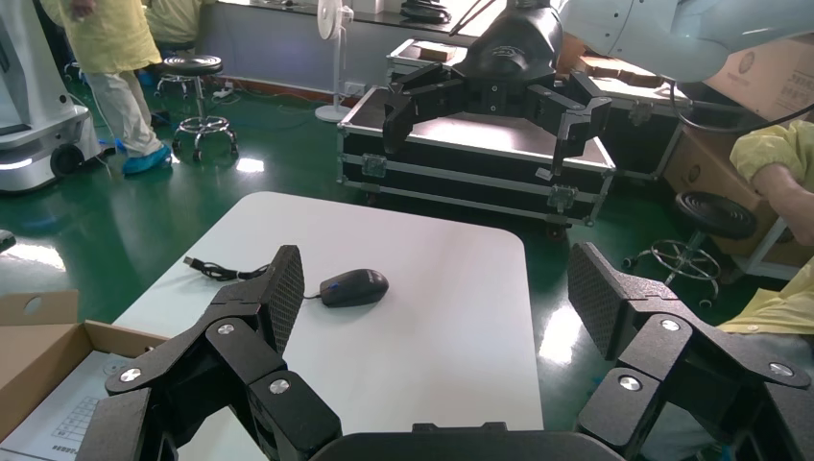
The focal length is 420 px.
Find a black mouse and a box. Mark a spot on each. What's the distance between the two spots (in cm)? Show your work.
Black mouse: at (357, 287), depth ≈ 65.8 cm
Box: at (46, 343), depth ≈ 47.9 cm
Difference across the image ≈ 34.2 cm
Depth difference = 65.8 − 47.9 = 17.9 cm
Straight-line distance = √(difference across the image² + depth difference²) = √(34.2² + 17.9²) = 38.6 cm
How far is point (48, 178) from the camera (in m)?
2.114
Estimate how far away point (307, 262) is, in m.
0.729
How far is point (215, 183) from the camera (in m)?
2.358
